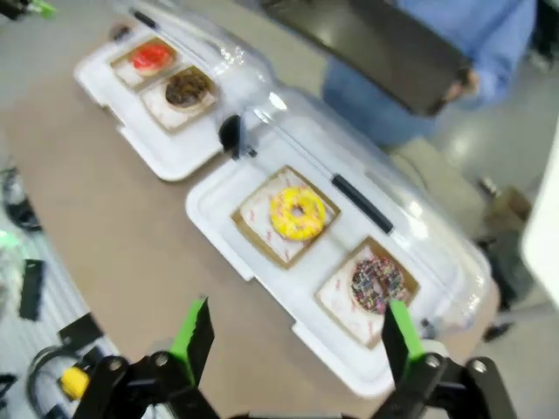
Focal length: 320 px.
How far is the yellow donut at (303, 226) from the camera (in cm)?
53.5
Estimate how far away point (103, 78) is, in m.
0.628
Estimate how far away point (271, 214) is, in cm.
52.6
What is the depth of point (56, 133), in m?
0.580
